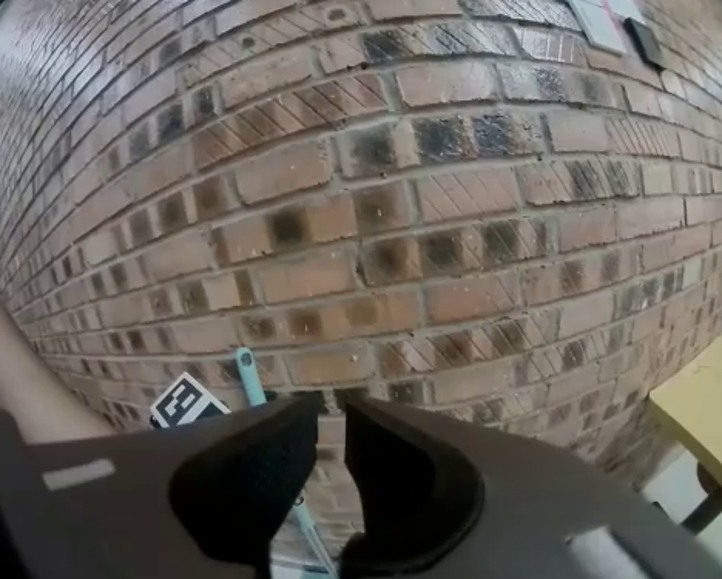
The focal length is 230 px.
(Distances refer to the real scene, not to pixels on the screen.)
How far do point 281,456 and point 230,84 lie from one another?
35.3cm

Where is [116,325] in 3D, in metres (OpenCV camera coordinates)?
(-0.444, 0.070, 0.291)

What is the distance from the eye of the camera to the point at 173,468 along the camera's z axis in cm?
3.7

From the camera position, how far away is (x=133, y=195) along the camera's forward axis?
0.753 ft

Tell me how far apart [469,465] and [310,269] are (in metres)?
0.233

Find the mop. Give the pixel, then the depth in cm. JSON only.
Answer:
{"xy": [249, 375], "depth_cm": 28.4}

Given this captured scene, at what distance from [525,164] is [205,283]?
1.353ft

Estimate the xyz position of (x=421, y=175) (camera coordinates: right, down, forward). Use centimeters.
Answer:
(6.5, -11.8, 22.7)

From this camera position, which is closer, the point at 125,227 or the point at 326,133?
the point at 326,133

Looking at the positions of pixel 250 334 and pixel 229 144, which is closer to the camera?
pixel 229 144

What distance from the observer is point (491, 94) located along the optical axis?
0.198 metres

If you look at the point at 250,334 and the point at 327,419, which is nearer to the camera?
the point at 250,334

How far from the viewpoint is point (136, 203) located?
9.16 inches

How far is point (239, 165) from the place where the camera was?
0.224 meters

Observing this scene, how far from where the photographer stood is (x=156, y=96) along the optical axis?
0.623ft

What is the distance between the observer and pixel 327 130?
0.704ft

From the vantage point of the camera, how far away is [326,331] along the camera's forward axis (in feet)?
0.910

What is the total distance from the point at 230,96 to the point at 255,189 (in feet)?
0.407
